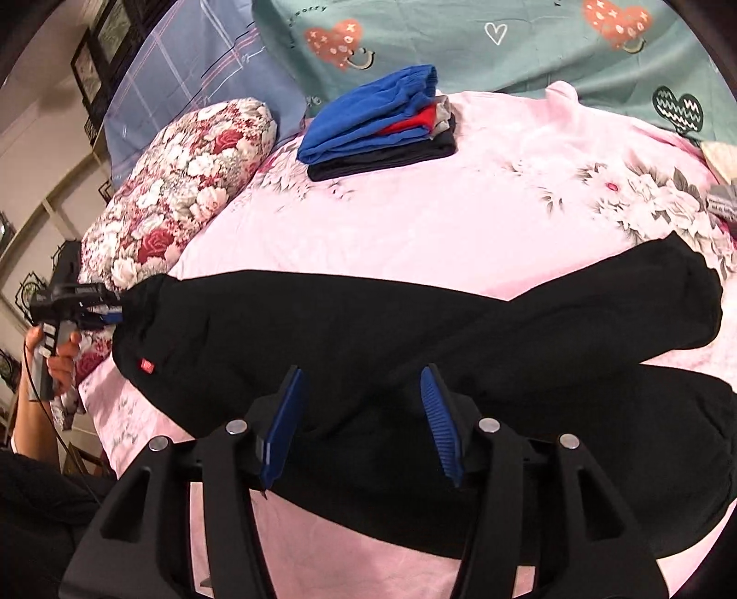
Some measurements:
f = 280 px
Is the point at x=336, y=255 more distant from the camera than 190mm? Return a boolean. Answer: true
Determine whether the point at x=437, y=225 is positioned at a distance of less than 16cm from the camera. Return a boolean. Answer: false
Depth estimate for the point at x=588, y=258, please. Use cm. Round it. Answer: 19cm
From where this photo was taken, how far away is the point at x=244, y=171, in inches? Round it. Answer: 21in
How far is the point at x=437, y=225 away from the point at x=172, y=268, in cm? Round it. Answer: 47cm
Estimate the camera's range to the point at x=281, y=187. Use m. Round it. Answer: 0.47m
